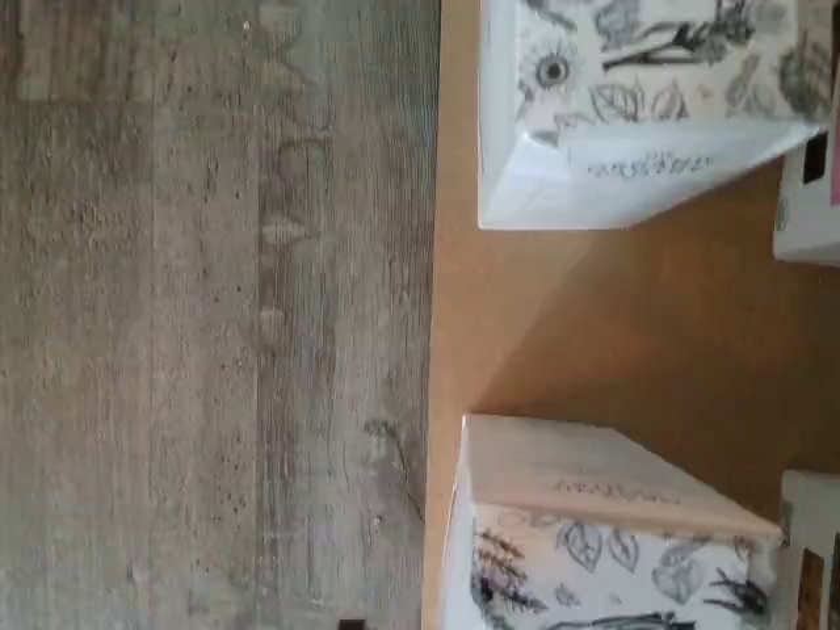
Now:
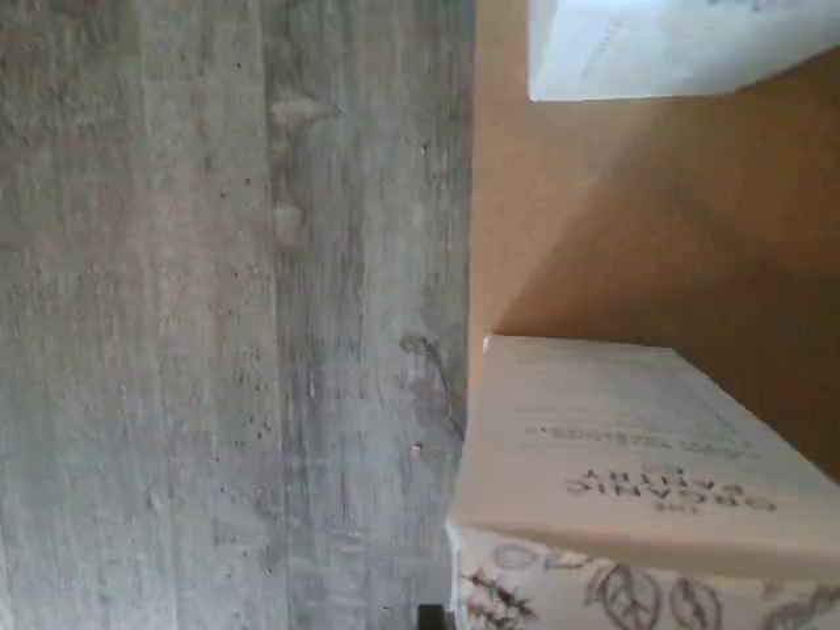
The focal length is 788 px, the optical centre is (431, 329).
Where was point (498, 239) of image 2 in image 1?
[453, 335]
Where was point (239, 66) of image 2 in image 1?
[238, 195]
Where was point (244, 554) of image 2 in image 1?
[215, 623]
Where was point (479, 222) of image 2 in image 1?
[439, 321]
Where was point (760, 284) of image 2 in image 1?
[656, 372]
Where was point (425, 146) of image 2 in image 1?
[390, 262]
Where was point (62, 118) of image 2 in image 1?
[80, 234]
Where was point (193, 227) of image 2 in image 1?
[189, 326]
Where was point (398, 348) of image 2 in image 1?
[363, 431]
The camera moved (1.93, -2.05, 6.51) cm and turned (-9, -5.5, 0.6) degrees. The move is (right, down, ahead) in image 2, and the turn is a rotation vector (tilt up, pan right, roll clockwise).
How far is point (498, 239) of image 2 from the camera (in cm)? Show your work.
Same point in image 1: (453, 335)
Lens distortion: small
Without the rotation = (453, 335) rotated by (9, 5.5, -0.6) degrees = (529, 209)
Shift in x = 529 - 498 = 31 px
Pixels from centre = 529 - 431 = 98 px
Depth = (focal length * move right - pixels from centre * move ahead) / shift = (788 * 1.93 - 98 * 6.51) / 31 = (1520.84 - 637.98) / 31 = 882.86 / 31 = 28.5 cm
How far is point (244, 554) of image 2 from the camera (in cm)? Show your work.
Same point in image 1: (215, 623)
Lens distortion: small
Without the rotation = (215, 623) rotated by (9, 5.5, -0.6) degrees = (304, 486)
Shift in y = 486 - 554 = -68 px
Pixels from centre = 486 - 329 = 157 px
Depth = (focal length * move down - pixels from centre * move ahead) / shift = (788 * (-2.05) - 157 * 6.51) / (-68) = (-1615.4 - 1022.07) / (-68) = -2637.47 / (-68) = 38.8 cm
